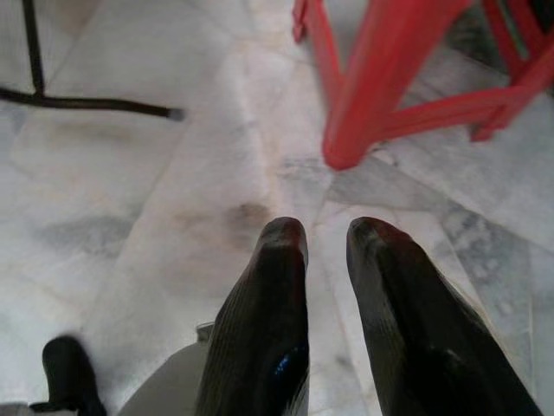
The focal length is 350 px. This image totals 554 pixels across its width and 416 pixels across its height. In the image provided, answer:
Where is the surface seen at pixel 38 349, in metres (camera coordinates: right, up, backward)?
(-0.448, -0.271, -0.646)

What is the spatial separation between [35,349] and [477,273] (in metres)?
0.849

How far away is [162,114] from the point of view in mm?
705

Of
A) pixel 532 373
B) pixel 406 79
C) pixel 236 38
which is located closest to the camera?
pixel 406 79

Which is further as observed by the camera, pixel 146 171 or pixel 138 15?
pixel 138 15

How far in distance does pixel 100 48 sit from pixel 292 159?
542 millimetres

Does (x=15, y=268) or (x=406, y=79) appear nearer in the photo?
(x=406, y=79)

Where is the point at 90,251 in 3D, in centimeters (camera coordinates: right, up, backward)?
(-36.9, -9.3, -67.9)

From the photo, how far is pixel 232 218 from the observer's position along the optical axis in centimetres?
68.7

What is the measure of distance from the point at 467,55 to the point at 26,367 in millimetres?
1123

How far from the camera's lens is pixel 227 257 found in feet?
2.205

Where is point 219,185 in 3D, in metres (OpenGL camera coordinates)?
(-0.119, 0.036, -0.702)

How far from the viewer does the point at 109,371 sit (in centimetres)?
63.4

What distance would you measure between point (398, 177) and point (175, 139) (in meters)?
0.464

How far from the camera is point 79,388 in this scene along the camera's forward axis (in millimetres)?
593

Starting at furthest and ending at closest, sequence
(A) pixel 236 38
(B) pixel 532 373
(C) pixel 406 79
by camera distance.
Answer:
(A) pixel 236 38, (B) pixel 532 373, (C) pixel 406 79

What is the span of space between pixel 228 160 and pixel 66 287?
1.301ft

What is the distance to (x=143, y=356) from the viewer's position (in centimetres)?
63.7

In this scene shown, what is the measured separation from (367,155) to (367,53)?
1.065 ft

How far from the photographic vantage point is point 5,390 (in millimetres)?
636

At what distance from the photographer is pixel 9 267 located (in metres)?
0.679

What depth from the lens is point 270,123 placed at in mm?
729

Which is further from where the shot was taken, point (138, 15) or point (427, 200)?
point (138, 15)
